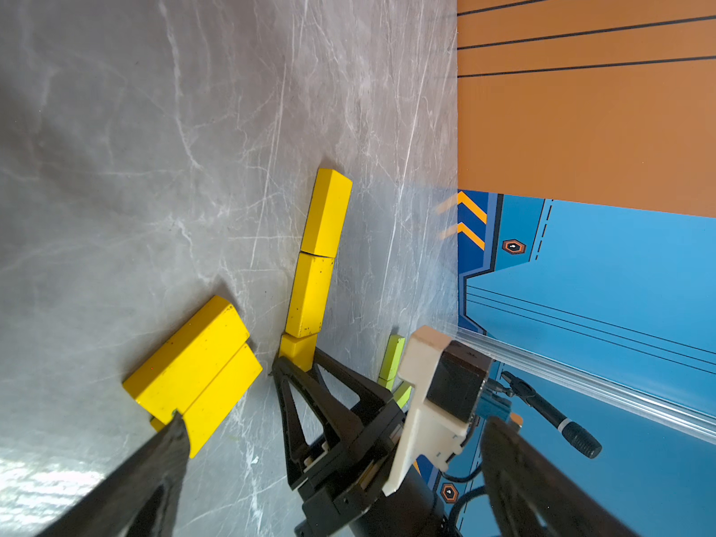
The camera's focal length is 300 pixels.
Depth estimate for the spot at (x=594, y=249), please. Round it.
approximately 58 centimetres

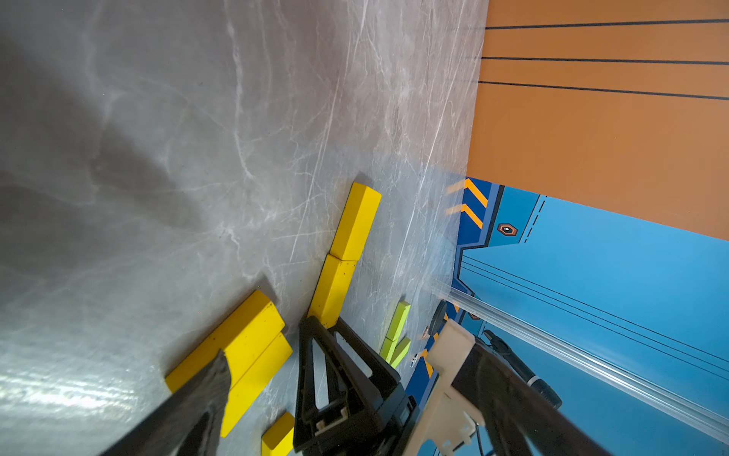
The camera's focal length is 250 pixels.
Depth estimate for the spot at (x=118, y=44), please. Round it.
approximately 8 centimetres

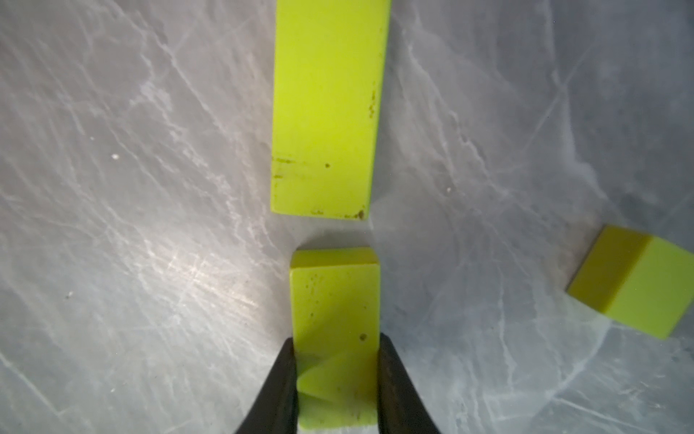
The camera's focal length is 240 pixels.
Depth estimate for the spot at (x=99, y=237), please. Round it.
approximately 9 centimetres

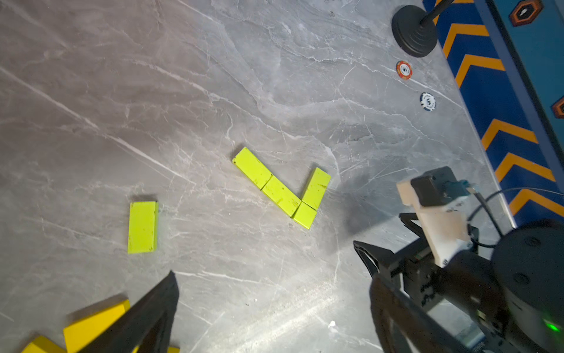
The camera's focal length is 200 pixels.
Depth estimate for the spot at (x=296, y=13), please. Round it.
approximately 39 centimetres

